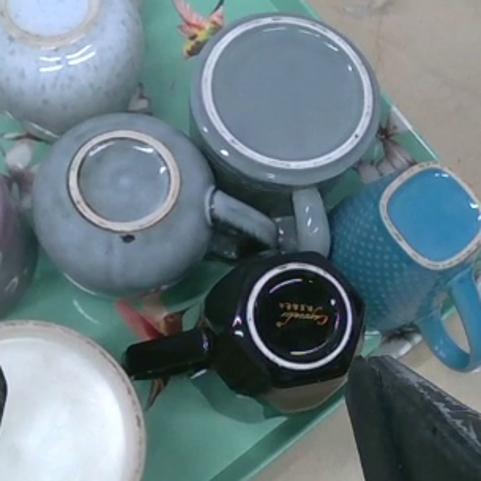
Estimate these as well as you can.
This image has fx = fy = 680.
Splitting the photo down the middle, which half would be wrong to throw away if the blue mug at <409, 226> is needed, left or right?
right
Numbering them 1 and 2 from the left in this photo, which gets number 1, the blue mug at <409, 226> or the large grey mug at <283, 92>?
the large grey mug
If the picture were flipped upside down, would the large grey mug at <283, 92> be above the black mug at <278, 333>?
no
